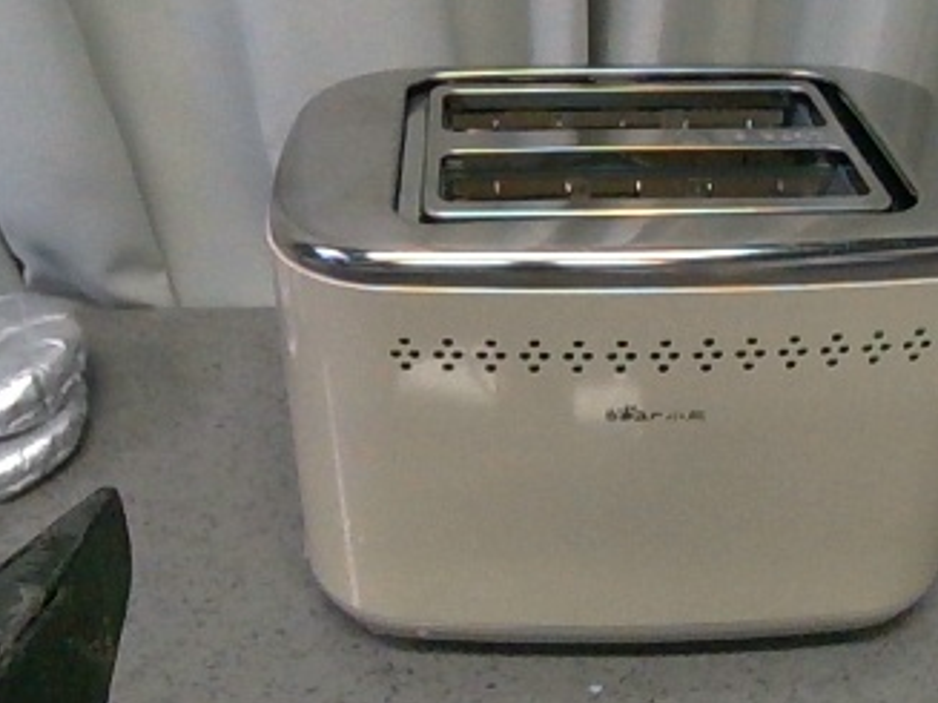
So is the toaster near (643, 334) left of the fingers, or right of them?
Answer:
It's right for the toaster near (643, 334).
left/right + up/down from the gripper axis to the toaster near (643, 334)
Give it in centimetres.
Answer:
Move 4.0 cm right and 12.2 cm down.
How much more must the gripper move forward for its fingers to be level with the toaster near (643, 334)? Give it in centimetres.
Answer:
About 21.4 cm along the axis.
